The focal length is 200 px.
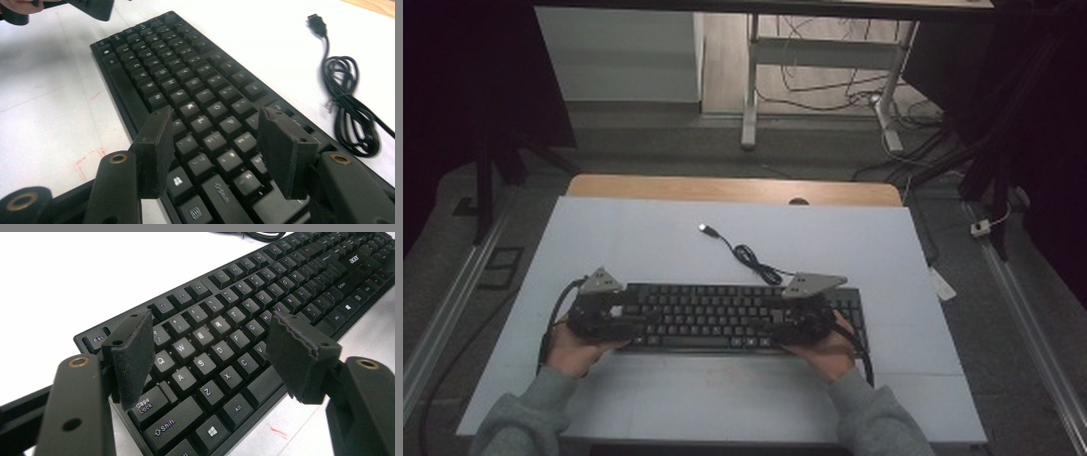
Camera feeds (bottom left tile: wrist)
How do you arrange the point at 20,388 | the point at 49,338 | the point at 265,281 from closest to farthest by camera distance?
the point at 20,388 < the point at 49,338 < the point at 265,281

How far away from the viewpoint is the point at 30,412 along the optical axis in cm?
6.3

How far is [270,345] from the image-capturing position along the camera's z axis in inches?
4.19

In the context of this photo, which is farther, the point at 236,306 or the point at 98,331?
the point at 236,306

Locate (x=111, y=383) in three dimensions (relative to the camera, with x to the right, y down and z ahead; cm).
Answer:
(-3.3, 1.5, 7.7)

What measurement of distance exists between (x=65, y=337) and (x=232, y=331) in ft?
0.45

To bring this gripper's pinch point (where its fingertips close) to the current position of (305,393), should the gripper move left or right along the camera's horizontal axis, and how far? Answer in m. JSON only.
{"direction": "right", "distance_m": 0.039}

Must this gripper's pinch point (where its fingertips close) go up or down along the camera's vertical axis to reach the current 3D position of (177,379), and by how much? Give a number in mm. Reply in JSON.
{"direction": "down", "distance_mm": 29}

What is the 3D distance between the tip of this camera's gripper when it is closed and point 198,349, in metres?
0.05

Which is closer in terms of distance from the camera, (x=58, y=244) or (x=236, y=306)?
(x=236, y=306)

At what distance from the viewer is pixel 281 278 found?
21.3cm

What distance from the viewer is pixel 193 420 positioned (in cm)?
12.9

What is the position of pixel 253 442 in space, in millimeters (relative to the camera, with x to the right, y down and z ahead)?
(41, 71, 146)

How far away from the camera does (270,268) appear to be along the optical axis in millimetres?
214

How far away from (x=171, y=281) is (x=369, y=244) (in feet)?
0.93

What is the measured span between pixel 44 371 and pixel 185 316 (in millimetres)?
114

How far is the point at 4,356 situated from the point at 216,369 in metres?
0.16

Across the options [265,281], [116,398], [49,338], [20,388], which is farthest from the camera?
[265,281]

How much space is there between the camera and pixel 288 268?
0.717 feet

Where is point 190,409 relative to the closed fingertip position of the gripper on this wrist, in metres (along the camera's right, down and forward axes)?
(-0.009, 0.047, 0.025)

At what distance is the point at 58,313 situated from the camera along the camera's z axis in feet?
0.56

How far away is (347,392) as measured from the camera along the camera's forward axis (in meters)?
0.07

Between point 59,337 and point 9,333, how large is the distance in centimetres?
3.6

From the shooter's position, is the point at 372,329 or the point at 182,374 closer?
the point at 182,374

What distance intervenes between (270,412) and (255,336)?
2.41 inches

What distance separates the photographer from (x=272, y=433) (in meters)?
0.15

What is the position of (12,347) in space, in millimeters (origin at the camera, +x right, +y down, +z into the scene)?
(-140, 2, 152)
